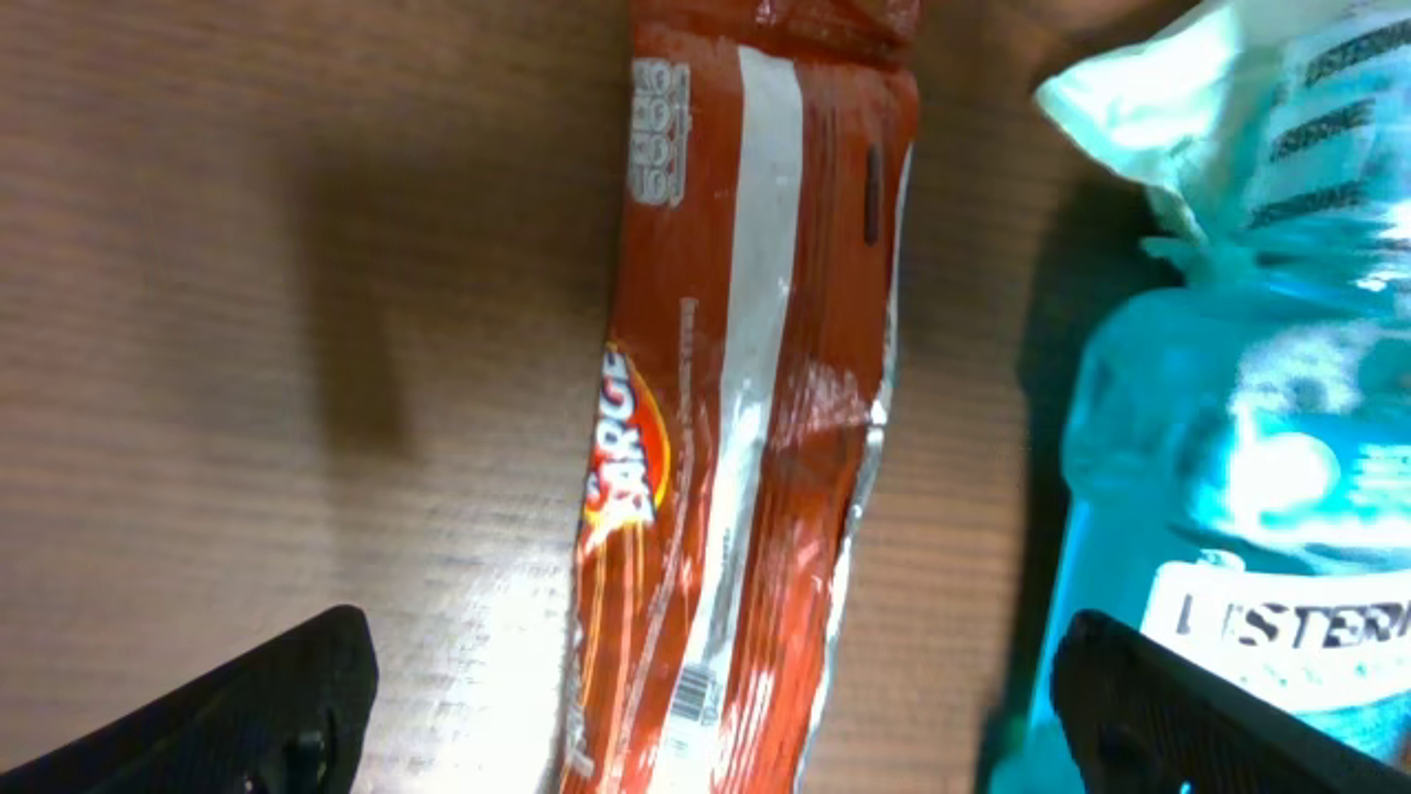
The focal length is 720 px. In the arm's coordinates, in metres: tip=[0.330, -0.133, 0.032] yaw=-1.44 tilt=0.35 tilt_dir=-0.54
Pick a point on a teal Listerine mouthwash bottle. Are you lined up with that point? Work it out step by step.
Teal Listerine mouthwash bottle: at (1237, 442)
Where the gripper would land: (677, 587)
Error right in the picture: about 0.080 m
Error up in the picture: about 0.026 m
Picture right, in the arm's axes = (cos(yaw), sin(yaw)) = (cos(-1.44), sin(-1.44)) = (0.130, -0.991)
Picture up, in the arm's axes = (-sin(yaw), cos(yaw)) = (0.991, 0.130)
Move = error right * picture right + error up * picture up = 0.080 * (0.130, -0.991) + 0.026 * (0.991, 0.130) = (0.036, -0.076) m
Goal = tip + move = (0.330, -0.133) + (0.036, -0.076) = (0.366, -0.209) m
Distance to move = sqrt(0.036^2 + (-0.076)^2) = 0.084 m
Lined up (within 0.02 m)? 0.084 >= 0.02, so no
